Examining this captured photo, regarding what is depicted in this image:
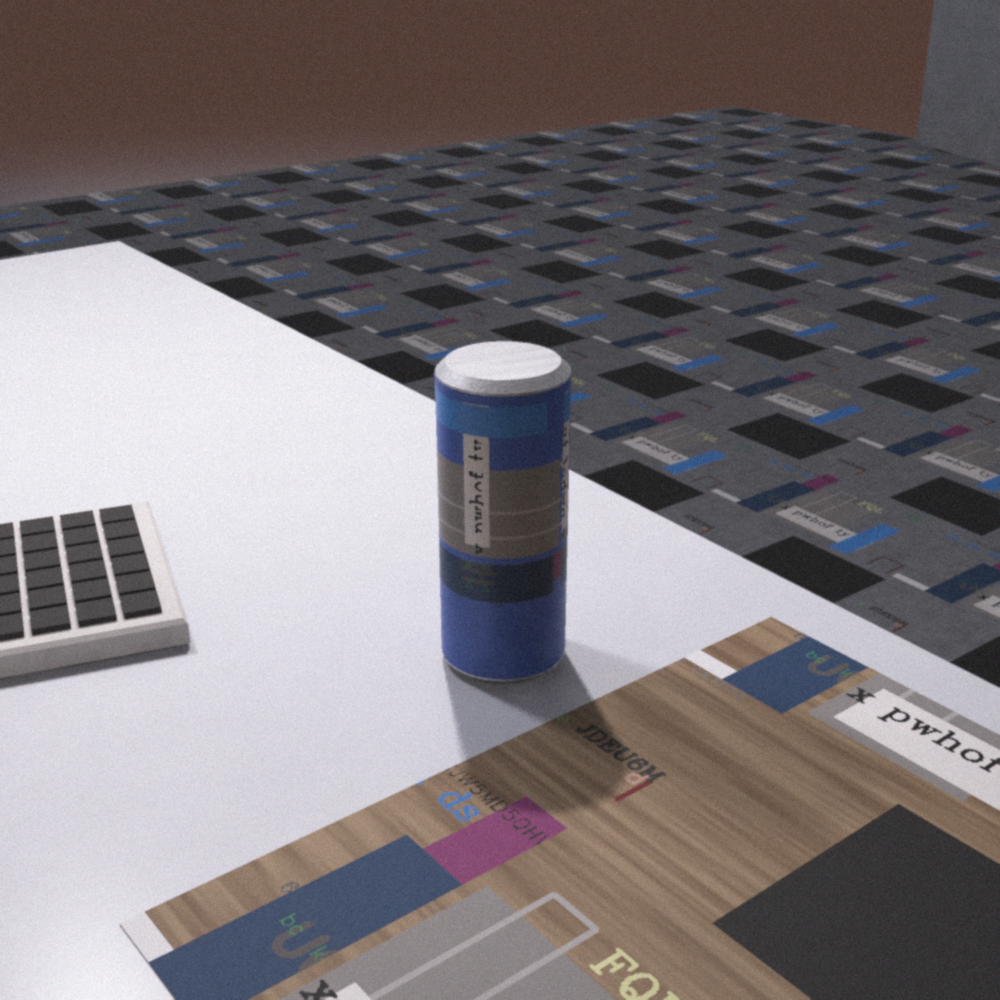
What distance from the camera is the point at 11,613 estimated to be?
572mm

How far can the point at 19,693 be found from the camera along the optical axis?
545 millimetres

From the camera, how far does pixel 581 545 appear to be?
664 mm

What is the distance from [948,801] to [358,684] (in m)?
0.234

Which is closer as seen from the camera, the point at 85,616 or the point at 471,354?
the point at 471,354

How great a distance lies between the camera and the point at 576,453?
8.221 feet

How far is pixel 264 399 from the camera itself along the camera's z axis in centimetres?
85.0

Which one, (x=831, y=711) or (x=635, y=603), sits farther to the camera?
(x=635, y=603)

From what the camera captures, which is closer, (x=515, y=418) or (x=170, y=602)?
(x=515, y=418)

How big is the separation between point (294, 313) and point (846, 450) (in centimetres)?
146.5

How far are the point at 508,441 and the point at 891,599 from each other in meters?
1.620

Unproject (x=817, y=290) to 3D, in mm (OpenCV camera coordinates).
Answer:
(835, -551, 3484)

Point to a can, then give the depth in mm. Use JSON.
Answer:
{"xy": [503, 508], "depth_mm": 511}

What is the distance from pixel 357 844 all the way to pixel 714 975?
5.10 inches

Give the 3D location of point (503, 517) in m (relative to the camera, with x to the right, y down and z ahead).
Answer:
(0.001, 0.007, 0.513)

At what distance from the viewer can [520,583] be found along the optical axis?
0.526 m

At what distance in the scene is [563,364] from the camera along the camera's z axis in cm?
51.1

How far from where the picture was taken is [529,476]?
50.7cm
